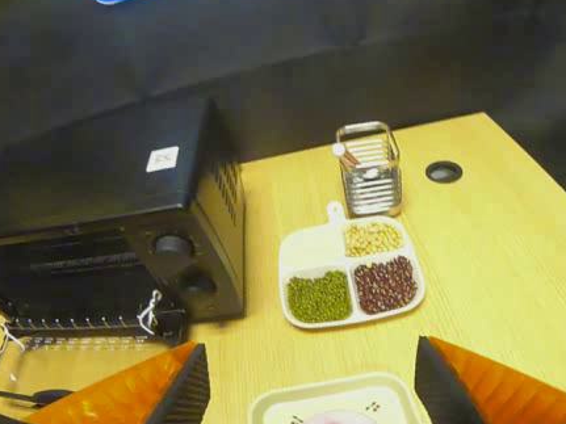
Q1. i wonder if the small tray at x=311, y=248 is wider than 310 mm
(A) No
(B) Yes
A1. A

